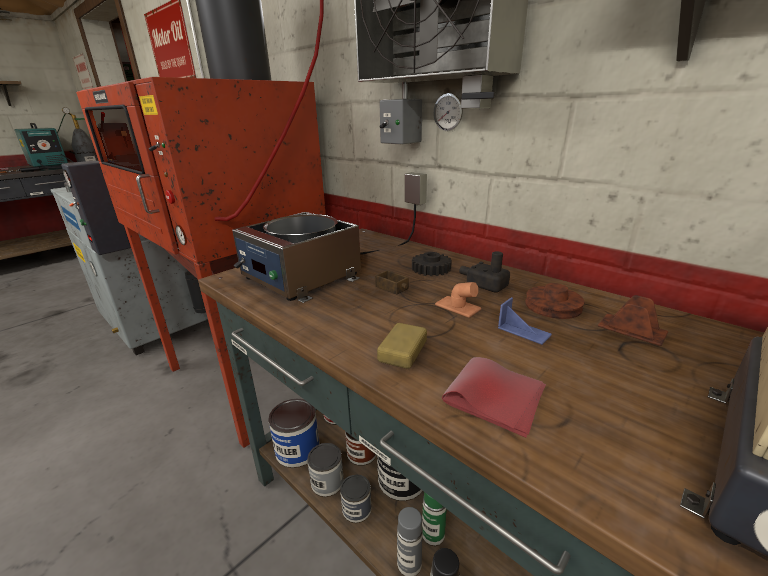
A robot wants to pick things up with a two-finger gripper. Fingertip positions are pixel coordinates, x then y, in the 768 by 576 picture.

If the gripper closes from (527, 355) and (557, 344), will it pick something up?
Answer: No

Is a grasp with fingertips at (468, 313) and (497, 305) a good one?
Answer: No

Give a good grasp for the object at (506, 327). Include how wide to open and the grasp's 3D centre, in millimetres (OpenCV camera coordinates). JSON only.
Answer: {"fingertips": [[496, 313], [531, 323]], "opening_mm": 77, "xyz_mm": [280, 66, 826]}

